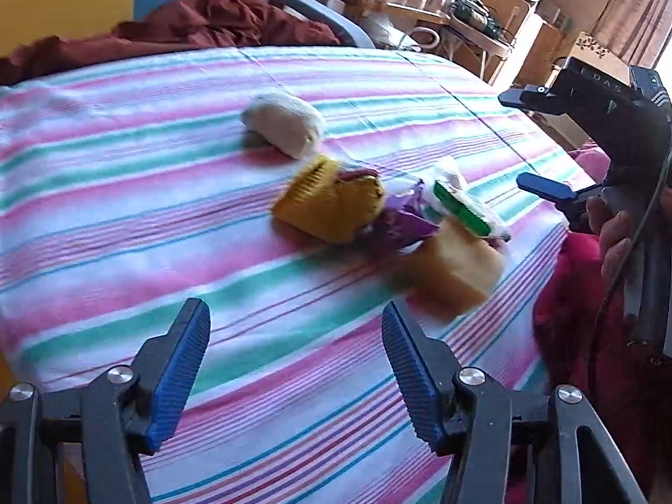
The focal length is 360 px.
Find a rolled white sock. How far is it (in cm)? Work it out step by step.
Position in the image: (283, 124)
Opposite edges: (251, 100), (320, 144)
Apparent span = √((320 − 251)² + (144 − 100)²) = 82 px
Actual span ≈ 7.8 cm
Depth = focal length × actual span ÷ apparent span = 360 × 7.8 ÷ 82 = 34.2 cm
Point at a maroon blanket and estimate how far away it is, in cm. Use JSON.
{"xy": [193, 26], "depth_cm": 52.9}
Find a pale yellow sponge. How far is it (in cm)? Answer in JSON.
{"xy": [453, 269], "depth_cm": 23.4}
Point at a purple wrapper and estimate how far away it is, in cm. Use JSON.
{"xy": [400, 226], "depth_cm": 25.5}
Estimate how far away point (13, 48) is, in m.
0.602
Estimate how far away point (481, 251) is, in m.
0.245
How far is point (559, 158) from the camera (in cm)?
54.8
